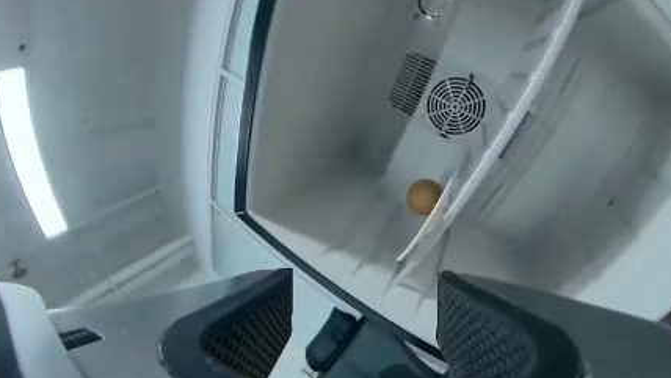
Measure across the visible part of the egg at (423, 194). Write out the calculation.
Physical size ≈ 4.6 cm
Edges: (411, 213), (433, 180)
Size in the image = sqrt((433 - 411)^2 + (213 - 180)^2) = 40 px
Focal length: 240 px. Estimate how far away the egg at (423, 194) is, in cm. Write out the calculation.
Depth = focal length * physical size / size in the image = 240 * 4.6 / 40 = 27.6 cm
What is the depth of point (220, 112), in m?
1.454
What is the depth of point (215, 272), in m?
2.259
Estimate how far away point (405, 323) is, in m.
0.218
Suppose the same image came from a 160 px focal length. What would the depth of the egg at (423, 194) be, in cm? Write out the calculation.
Depth = focal length * physical size / size in the image = 160 * 4.6 / 40 = 18.4 cm
